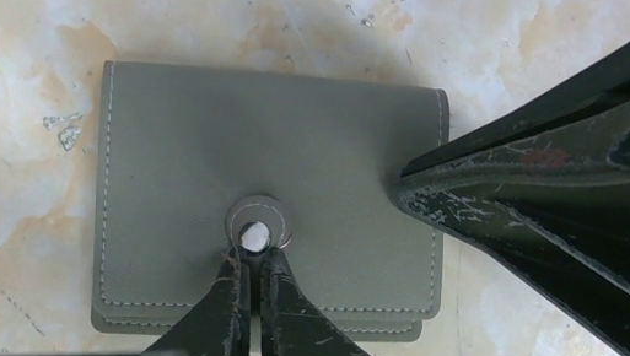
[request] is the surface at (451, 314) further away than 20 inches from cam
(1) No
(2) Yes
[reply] (1)
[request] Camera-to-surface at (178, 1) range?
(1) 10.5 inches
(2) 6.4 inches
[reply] (2)
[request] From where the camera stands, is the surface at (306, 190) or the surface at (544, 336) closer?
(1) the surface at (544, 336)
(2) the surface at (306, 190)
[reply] (2)
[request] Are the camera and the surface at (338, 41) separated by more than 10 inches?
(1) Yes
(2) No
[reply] (2)
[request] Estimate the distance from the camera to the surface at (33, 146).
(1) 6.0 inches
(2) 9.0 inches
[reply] (1)
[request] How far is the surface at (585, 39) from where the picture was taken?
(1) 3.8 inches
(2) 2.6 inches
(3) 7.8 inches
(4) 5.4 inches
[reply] (3)
